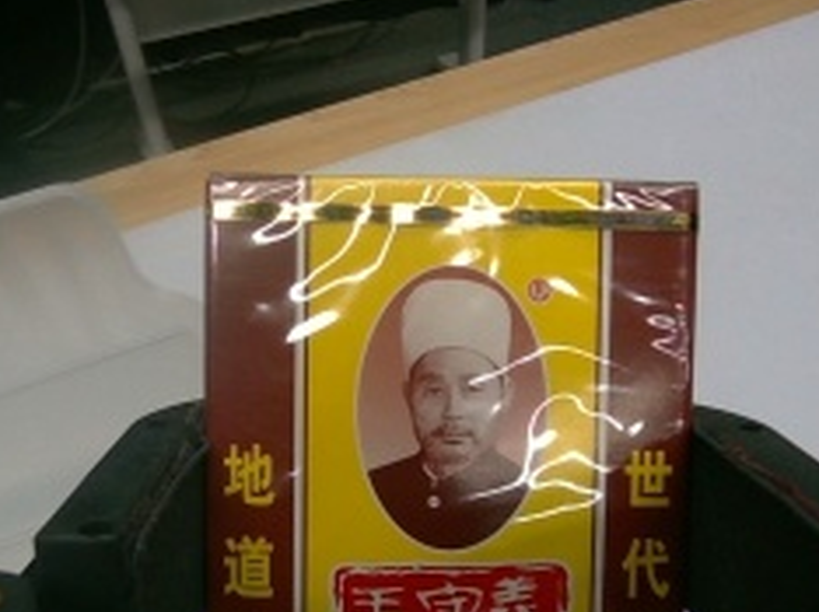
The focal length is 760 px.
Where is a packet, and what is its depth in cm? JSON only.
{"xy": [453, 316], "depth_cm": 8.6}
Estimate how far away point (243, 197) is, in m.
0.09
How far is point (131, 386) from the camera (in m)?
0.22
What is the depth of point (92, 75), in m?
1.58
